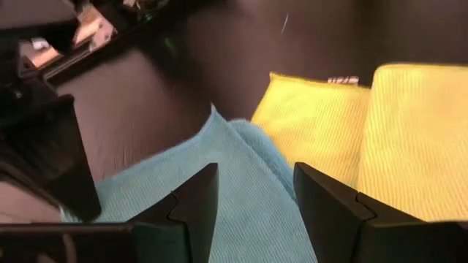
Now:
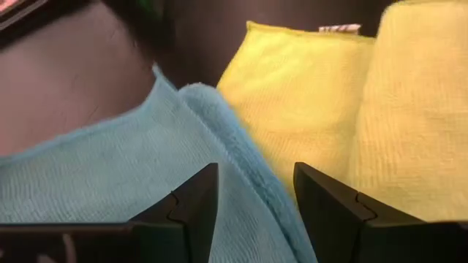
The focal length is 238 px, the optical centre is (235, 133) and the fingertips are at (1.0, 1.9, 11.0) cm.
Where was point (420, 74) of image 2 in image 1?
[404, 117]
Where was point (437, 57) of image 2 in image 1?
[415, 106]
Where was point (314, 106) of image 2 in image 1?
[328, 141]
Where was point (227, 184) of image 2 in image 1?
[273, 200]
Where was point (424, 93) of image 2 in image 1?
[407, 132]
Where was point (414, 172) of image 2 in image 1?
[406, 191]
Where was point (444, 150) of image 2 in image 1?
[426, 175]
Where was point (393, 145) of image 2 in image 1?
[389, 171]
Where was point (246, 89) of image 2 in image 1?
[273, 126]
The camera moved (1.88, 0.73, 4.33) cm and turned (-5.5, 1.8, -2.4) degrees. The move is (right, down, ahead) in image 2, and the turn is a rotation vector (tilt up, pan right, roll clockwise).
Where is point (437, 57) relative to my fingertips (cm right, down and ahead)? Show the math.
Match in image 1: (415, 106)
Lens distortion: small
With the camera's turn undone = (415, 106) rotated by (5.5, -1.8, 2.4) degrees = (407, 91)
Shift in y = 91 - 57 = 34 px
Pixels from centre = 91 - 133 = -42 px
Depth = (focal length * move down - pixels from centre * move ahead) / shift = (238 * 0.73 - (-42) * 4.33) / 34 = (173.74 - (-181.86)) / 34 = 355.6 / 34 = 10.5 cm
Right of the camera ≈ 9.1 cm
Down from the camera ≈ -3.4 cm
Offset = (right, down, depth) - fingertips = (9.1, -3.4, 10.5) - (1.0, 1.9, 11.0) = (8.1, -5.3, -0.5) cm
Between the fingers? no
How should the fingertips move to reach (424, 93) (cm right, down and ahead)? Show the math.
Match in image 1: (407, 132)
Lens distortion: small
With the camera's turn undone = (407, 132) rotated by (5.5, -1.8, 2.4) degrees = (397, 116)
Shift in x = 397 - 424 = -27 px
Pixels from centre = 397 - 235 = 162 px
Depth = (focal length * move right - pixels from centre * move ahead) / shift = (238 * 1.88 - 162 * 4.33) / (-27) = (447.44 - 701.46) / (-27) = -254.02 / (-27) = 9.4 cm
Right of the camera = (x - centre x) * depth / focal length = (424 - 235) * 9.4 / 238 = 7.5 cm
Down from the camera = (y - centre y) * depth / focal length = (93 - 133) * 9.4 / 238 = -1.6 cm
Offset = (right, down, depth) - fingertips = (7.5, -1.6, 9.4) - (1.0, 1.9, 11.0) = (6.5, -3.5, -1.6) cm
Between the fingers? no
